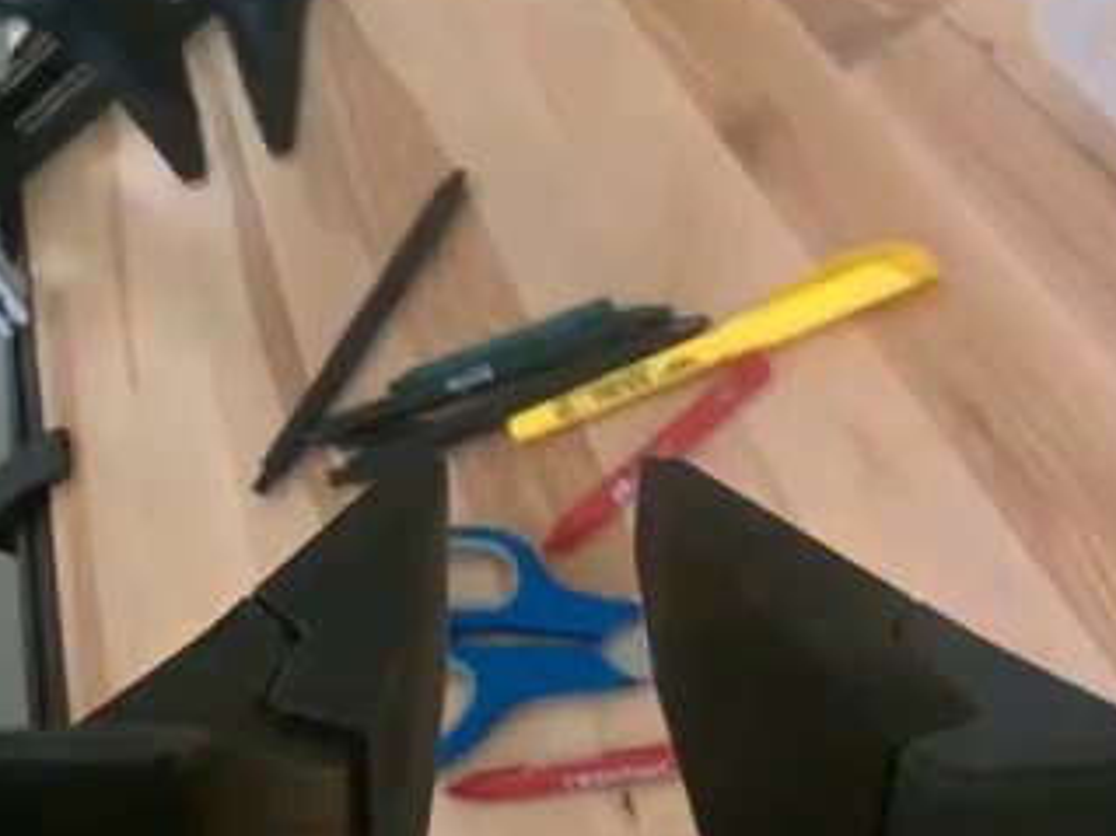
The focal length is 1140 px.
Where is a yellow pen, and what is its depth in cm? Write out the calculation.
Pixel: (865, 278)
Edge pixels: (507, 428), (926, 251)
Size in pixels = √((926 - 507)² + (428 - 251)²) = 455 px
True size ≈ 13.7 cm
Distance = focal length × true size / size in pixels = 1140 × 13.7 / 455 = 34.3 cm
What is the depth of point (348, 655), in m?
0.067
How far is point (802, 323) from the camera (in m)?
0.331
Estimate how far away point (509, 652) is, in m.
0.333
